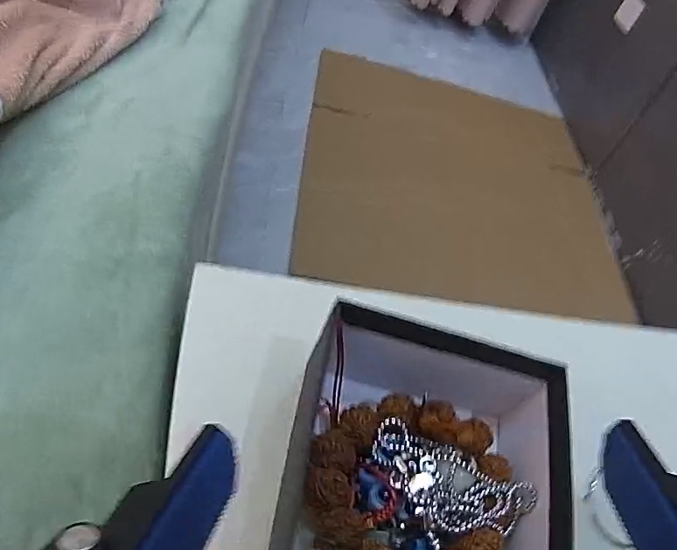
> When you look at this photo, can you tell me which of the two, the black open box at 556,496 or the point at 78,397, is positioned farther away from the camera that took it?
The point at 78,397.
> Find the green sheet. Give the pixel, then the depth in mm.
84,268, 257 millimeters
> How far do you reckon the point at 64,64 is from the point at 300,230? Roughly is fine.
606 millimeters.
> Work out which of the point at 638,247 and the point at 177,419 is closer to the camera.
The point at 177,419.
